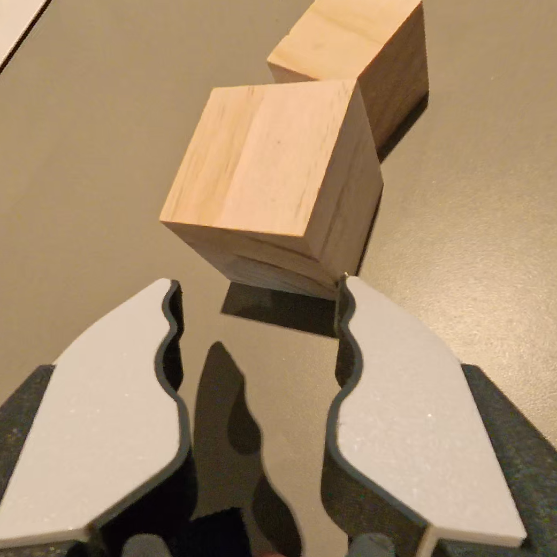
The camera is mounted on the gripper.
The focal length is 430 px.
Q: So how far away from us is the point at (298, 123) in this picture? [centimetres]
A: 13.0 centimetres, roughly.
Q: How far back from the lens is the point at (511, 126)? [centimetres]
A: 16.2 centimetres, roughly.
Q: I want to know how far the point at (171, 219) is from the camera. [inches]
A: Roughly 5.3 inches.
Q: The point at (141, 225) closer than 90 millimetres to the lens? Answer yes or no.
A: No.
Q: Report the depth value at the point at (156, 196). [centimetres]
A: I'd estimate 21.5 centimetres.
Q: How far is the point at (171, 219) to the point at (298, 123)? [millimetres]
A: That's roughly 47 millimetres.
